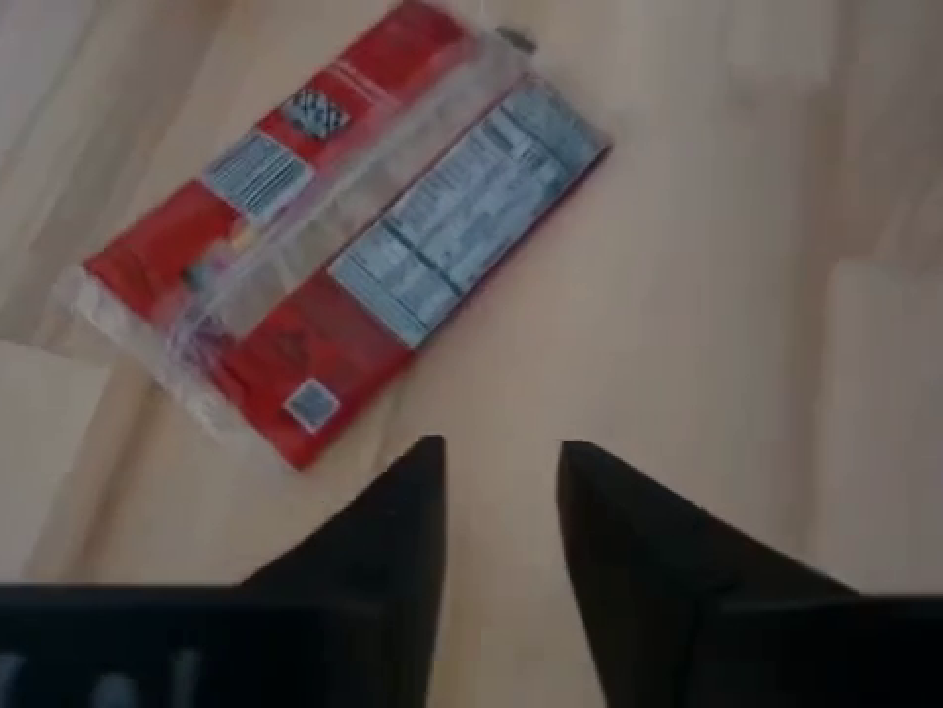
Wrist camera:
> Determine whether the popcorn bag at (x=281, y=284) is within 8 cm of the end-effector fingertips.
no
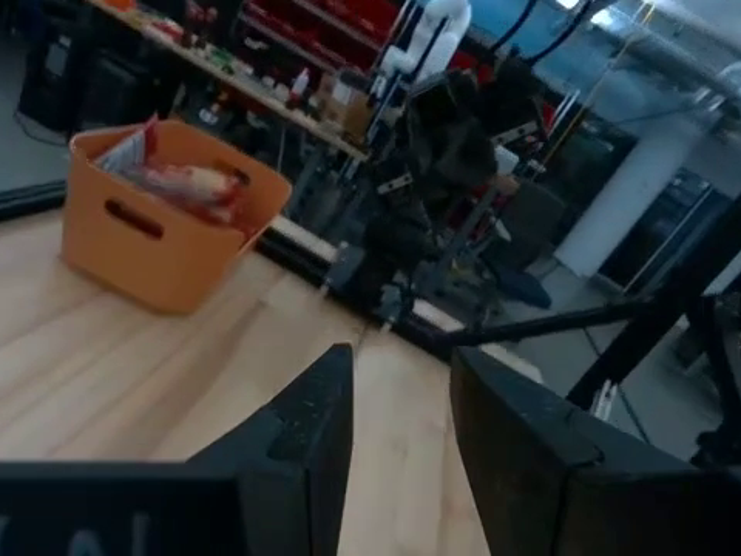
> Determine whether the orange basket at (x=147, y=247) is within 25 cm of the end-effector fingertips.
no
